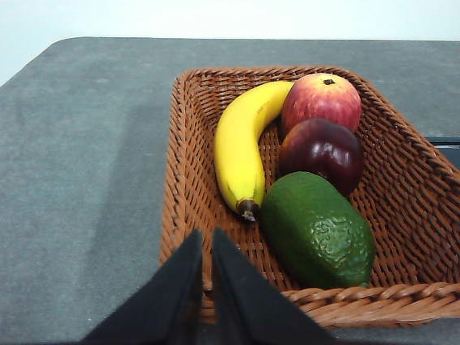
the dark maroon fruit at (321,153) lateral offset from jaws: Right 0.08 m.
the brown woven wicker basket at (185,166) approach-axis distance ahead of gripper: 0.13 m.
gripper advance to level with the dark maroon fruit at (321,153): 0.15 m.
distance from fingertips to the banana at (240,147): 0.19 m.
required lateral move for the avocado at (318,229): Right.
